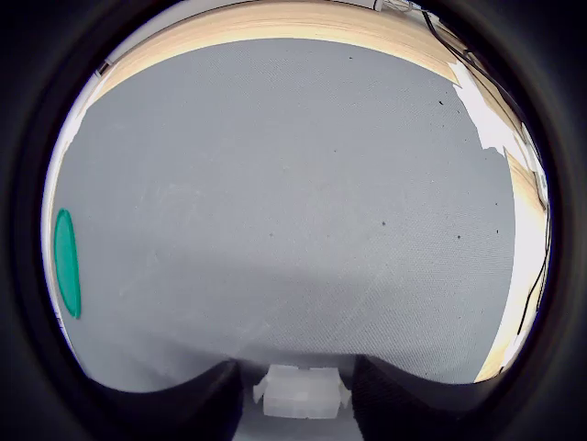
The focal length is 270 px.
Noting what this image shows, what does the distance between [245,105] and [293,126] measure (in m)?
0.023

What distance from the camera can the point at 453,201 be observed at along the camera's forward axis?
83 mm

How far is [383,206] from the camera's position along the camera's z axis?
3.31 inches

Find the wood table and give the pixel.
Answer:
(303, 22)

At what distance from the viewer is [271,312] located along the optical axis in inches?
3.22

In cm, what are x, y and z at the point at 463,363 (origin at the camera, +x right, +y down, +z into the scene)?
(8.3, 6.8, 7.3)

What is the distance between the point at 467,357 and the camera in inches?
2.90

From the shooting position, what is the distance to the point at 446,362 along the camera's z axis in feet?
0.245

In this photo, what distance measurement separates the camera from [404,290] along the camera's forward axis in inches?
3.17

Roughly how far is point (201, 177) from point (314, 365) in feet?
0.258

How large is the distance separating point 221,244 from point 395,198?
0.202ft

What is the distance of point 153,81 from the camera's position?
0.098m

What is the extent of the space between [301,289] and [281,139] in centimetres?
5.2

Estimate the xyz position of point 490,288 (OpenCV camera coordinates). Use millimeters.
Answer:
(91, 28, 77)

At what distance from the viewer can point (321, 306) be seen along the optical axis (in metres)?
0.081

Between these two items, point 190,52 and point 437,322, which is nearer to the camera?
point 437,322
